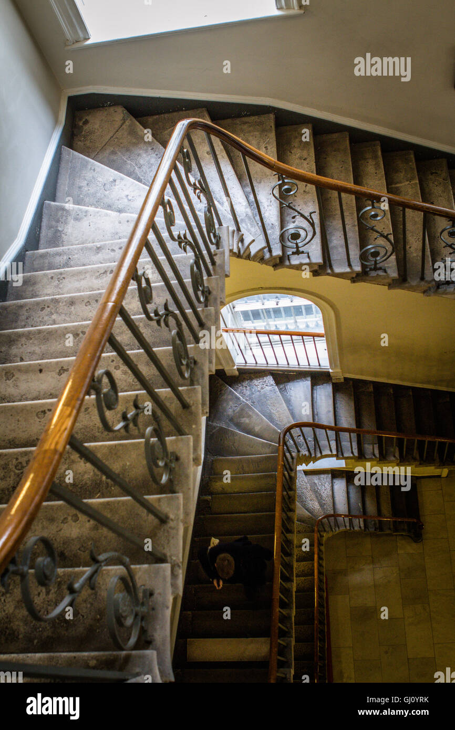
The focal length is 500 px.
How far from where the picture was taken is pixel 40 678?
4.90 ft

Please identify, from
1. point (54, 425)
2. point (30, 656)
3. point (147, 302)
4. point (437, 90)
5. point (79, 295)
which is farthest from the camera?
point (437, 90)

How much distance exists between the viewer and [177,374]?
264 cm

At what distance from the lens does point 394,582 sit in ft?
24.1

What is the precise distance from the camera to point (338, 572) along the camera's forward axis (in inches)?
301

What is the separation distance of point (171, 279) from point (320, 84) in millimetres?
2787

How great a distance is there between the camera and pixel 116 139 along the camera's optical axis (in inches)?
190

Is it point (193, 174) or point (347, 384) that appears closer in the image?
point (193, 174)

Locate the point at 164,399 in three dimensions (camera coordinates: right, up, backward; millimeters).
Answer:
(-316, -172, -2475)

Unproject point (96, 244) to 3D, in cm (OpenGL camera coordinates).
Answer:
(-100, 92, -379)

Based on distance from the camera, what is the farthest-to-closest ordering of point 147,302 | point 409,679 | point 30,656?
1. point 409,679
2. point 147,302
3. point 30,656

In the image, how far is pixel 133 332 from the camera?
1.88 m

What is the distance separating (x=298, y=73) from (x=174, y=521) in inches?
165

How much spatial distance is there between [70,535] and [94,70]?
14.5ft

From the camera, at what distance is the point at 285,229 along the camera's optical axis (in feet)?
12.4

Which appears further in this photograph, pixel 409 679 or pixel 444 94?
pixel 409 679

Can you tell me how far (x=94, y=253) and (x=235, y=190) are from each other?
1.37m

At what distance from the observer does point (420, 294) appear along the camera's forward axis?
17.4 ft

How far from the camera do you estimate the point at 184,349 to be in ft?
7.95

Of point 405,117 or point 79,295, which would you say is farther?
point 405,117

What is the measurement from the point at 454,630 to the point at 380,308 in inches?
182

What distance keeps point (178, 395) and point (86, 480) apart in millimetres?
582

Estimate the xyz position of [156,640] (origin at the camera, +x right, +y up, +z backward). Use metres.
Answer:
(-0.26, -1.03, -1.84)
